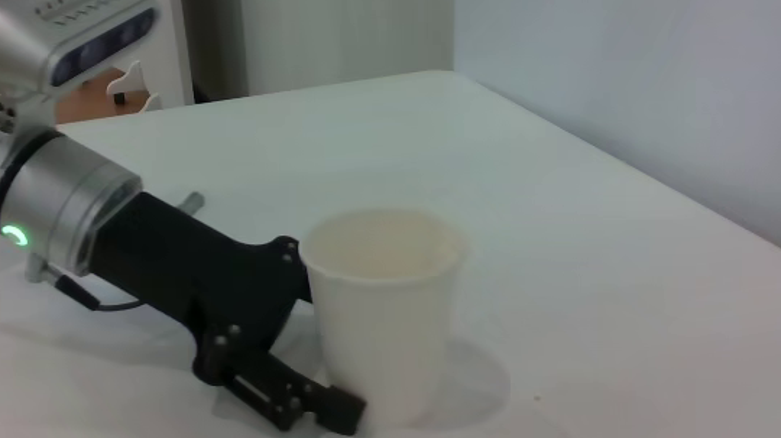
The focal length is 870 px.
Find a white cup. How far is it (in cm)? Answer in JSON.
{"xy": [381, 265], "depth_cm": 40.6}
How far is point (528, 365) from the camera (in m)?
0.44
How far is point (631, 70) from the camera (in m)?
0.64
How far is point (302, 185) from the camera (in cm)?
63.8
